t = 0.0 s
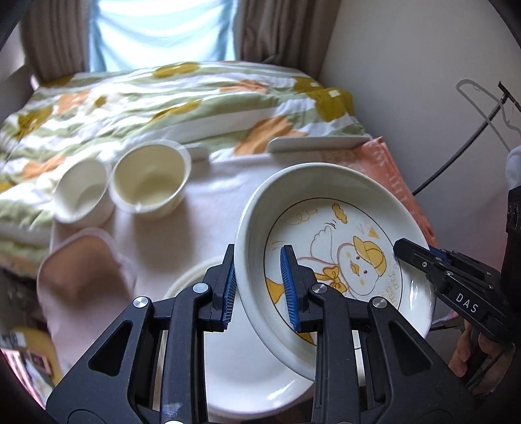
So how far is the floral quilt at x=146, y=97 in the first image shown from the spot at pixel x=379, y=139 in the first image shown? approximately 0.918 m
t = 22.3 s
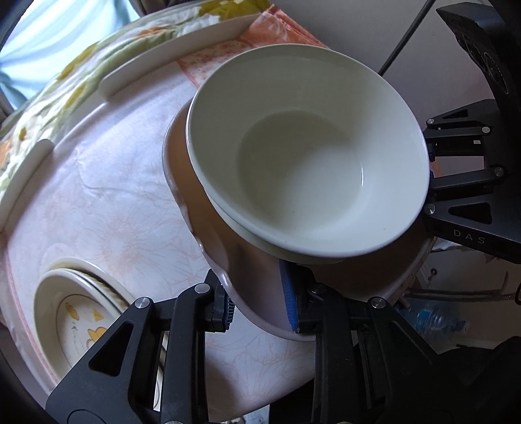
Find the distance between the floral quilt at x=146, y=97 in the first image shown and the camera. approximately 0.724 m
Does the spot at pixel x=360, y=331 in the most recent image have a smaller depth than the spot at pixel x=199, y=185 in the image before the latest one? yes
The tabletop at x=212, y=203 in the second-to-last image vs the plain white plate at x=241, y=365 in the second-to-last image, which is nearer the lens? the plain white plate
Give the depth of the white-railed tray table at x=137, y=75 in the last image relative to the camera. approximately 0.206 m
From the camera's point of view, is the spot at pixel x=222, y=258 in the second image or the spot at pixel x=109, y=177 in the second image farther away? the spot at pixel x=109, y=177 in the second image
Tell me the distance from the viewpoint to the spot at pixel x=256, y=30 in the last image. approximately 0.225 m
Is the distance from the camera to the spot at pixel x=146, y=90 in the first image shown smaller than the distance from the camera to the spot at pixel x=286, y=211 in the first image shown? no
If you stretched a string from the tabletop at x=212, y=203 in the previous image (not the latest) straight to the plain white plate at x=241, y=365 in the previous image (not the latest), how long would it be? approximately 0.238 m
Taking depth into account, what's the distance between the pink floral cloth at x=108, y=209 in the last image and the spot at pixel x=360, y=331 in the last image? approximately 0.230 m
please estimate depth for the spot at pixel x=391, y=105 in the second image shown approximately 0.095 m
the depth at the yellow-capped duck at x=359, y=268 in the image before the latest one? approximately 0.141 m
